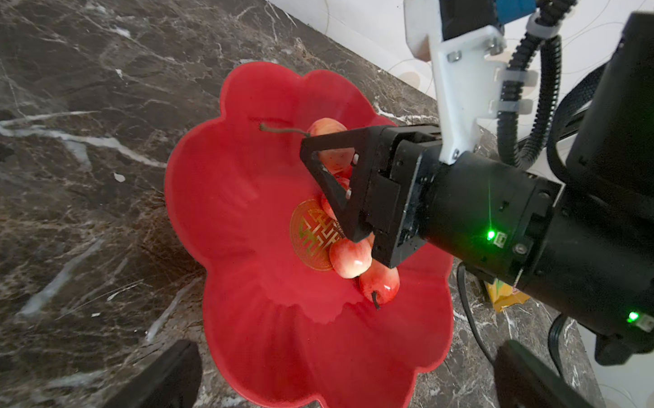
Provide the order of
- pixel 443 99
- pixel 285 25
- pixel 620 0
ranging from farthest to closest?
1. pixel 620 0
2. pixel 285 25
3. pixel 443 99

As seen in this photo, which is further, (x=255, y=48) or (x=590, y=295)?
(x=255, y=48)

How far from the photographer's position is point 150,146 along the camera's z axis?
0.685 ft

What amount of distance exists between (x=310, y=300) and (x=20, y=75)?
222 millimetres

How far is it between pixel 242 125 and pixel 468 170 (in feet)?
0.491

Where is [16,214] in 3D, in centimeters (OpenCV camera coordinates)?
(-15.4, 0.4, 16.2)

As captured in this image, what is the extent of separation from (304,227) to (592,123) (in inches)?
7.82

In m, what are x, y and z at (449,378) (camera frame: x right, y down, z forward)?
(0.126, 0.167, 0.314)

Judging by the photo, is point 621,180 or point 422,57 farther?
point 422,57

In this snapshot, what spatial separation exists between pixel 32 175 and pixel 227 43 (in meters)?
0.176

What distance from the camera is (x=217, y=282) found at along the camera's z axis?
0.162 meters

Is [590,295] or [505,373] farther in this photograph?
[590,295]

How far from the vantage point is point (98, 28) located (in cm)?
21.2

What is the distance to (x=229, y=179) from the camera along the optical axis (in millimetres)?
209

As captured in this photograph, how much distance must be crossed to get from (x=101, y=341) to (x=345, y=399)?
0.137 meters

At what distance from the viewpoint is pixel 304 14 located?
0.361 metres

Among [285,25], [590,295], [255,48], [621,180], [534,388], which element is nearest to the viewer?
[534,388]

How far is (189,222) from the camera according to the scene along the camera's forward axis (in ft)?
0.532

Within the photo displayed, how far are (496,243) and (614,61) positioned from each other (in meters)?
0.083

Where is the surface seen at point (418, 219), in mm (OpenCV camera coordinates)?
(52, 8, 169)

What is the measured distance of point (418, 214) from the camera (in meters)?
0.165

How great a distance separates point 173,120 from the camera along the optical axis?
224mm

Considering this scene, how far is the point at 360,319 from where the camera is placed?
25.7cm
